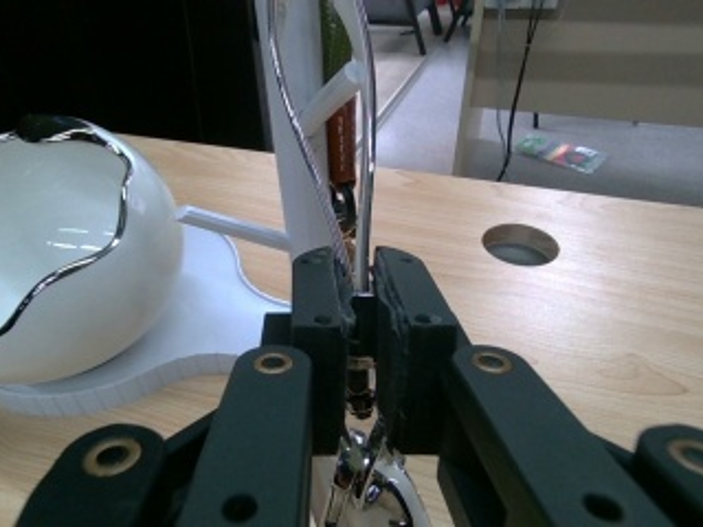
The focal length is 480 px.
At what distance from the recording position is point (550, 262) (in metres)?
0.323

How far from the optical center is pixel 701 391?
0.242 metres

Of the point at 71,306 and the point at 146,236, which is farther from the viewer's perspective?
the point at 146,236

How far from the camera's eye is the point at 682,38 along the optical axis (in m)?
1.182

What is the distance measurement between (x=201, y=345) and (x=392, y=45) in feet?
10.727

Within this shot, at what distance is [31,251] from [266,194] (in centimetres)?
18.6

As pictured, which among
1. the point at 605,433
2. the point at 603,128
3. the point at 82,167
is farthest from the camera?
the point at 603,128

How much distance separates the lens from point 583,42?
1240 mm

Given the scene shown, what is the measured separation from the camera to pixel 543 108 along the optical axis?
4.469 feet

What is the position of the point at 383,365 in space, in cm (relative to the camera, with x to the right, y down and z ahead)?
(0.6, 1.9, 8.9)

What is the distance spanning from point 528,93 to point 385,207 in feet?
3.772

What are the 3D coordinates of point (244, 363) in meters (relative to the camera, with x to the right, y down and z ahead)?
(-0.016, 0.015, 0.069)

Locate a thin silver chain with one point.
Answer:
(367, 165)

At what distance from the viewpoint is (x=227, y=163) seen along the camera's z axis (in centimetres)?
44.4

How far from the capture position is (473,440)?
0.067 m

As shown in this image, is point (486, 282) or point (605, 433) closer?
point (605, 433)

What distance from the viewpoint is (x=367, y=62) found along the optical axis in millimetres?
107

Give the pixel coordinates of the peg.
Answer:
(335, 88)

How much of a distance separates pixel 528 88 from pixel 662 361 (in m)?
1.247
